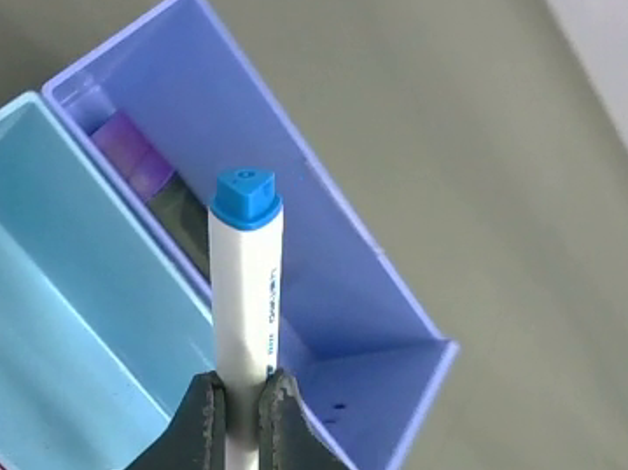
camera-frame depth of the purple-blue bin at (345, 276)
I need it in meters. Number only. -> 0.278
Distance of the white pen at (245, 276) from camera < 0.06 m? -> No
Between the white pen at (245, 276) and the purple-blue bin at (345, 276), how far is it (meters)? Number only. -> 0.160
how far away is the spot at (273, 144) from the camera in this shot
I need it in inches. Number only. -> 10.0
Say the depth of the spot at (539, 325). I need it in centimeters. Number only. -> 46.4
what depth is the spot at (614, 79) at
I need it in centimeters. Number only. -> 63.6
